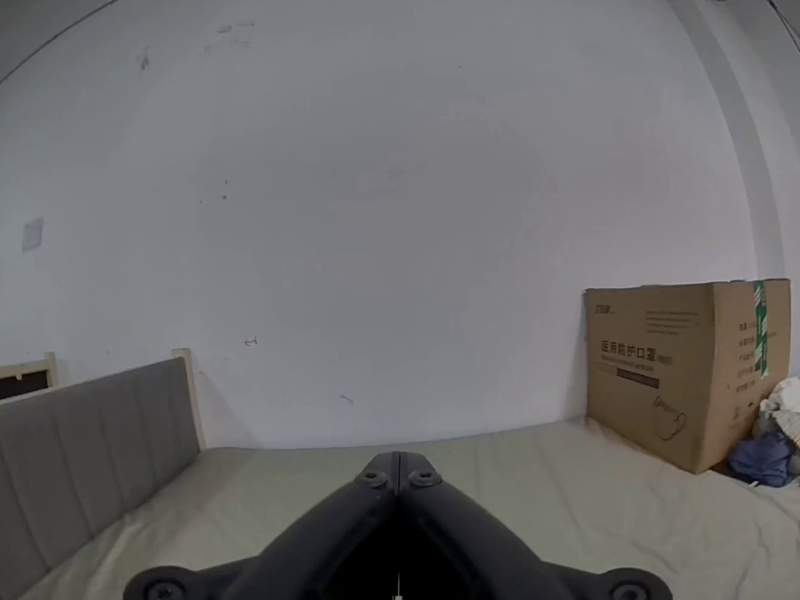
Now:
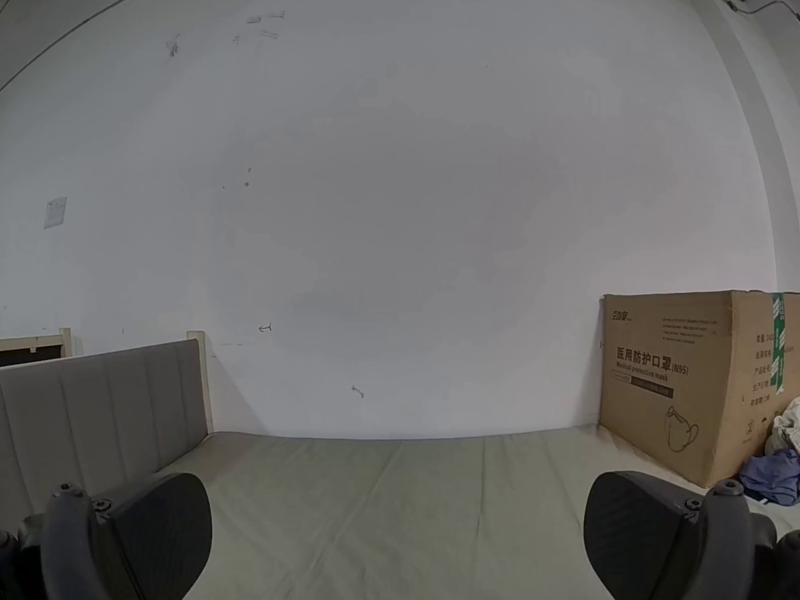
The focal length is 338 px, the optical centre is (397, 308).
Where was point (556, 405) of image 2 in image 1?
[544, 400]
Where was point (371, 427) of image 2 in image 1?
[363, 434]
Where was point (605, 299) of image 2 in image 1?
[587, 293]
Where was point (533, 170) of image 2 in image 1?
[510, 169]
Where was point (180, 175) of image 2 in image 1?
[156, 190]
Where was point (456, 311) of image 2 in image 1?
[440, 314]
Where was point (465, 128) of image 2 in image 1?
[440, 130]
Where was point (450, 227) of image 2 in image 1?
[430, 230]
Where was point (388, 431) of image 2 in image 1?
[380, 436]
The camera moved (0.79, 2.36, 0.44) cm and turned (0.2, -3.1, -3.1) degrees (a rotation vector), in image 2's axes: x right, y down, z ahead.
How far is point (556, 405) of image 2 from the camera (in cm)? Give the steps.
In image 1: (544, 400)
Lens distortion: too large to triangulate
Depth: about 115.8 cm
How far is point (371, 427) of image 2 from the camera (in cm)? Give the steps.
In image 1: (363, 434)
Lens distortion: small
Corrected for the turn = (363, 434) rotated by (-0.2, 3.1, 3.1) degrees = (375, 433)
Shift in y = 433 - 427 = 6 px, too small to triangulate
Depth: about 116.0 cm
